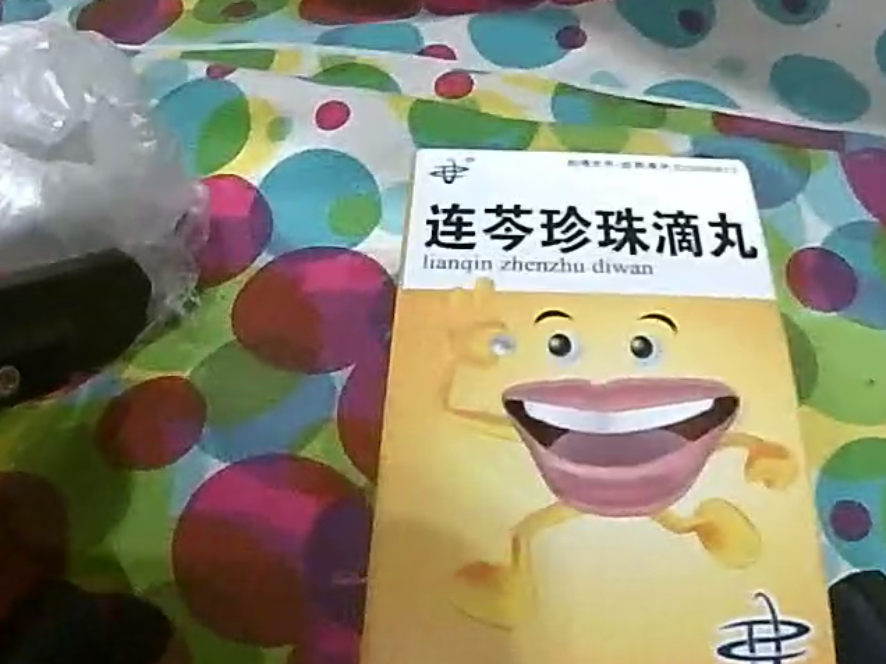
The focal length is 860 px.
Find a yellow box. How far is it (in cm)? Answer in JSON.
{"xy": [592, 590], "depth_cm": 8.6}
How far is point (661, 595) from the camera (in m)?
0.09
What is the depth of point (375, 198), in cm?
15.6
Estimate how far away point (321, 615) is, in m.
0.11
